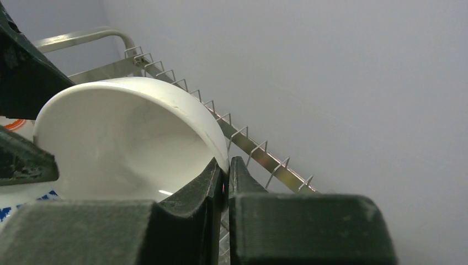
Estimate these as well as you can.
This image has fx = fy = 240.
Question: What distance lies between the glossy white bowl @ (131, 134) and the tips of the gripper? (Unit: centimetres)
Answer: about 7.4 centimetres

